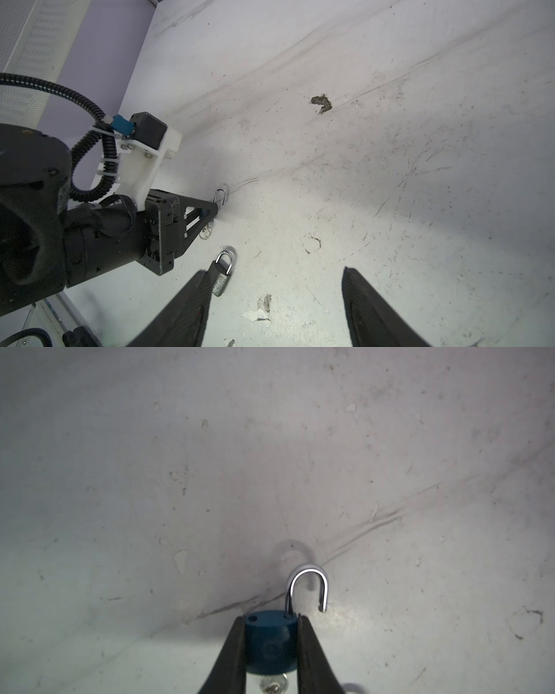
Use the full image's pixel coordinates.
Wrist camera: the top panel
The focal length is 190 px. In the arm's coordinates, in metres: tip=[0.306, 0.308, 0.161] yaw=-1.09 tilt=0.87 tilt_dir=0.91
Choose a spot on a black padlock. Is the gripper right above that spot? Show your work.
Black padlock: pixel (221, 275)
Going straight down, the gripper lands at: (329, 252)
Error right in the image ≈ -0.140 m
Error up in the image ≈ -0.030 m
Image right, in the arm's axes = (cos(yaw), sin(yaw)) = (cos(-1.09), sin(-1.09)) = (0.462, -0.887)
Image up, in the arm's axes = (-sin(yaw), cos(yaw)) = (0.887, 0.462)
Move = error right × image right + error up × image up = -0.140 × (0.462, -0.887) + (-0.030) × (0.887, 0.462) = (-0.091, 0.110) m
New position = tip + move = (0.306, 0.308) + (-0.091, 0.110) = (0.215, 0.418) m
Length of the move = √((-0.091)² + 0.110²) = 0.143 m
Lined up (within 0.02 m)? 0.143 ≥ 0.02, so no
